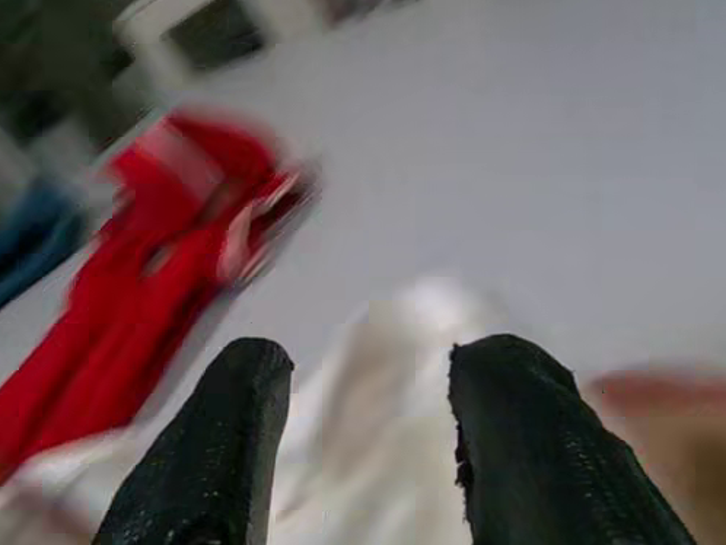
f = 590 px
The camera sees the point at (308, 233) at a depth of 43.1 centimeters.
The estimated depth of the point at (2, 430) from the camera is 36.0 centimeters.
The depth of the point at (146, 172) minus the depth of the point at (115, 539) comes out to 33.8 centimeters.
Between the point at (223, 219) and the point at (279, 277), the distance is 6.5 centimeters.
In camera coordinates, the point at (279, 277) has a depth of 40.2 centimeters.
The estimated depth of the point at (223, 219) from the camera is 42.3 centimeters.
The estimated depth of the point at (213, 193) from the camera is 42.5 centimeters.
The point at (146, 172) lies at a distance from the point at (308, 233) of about 12.2 centimeters.
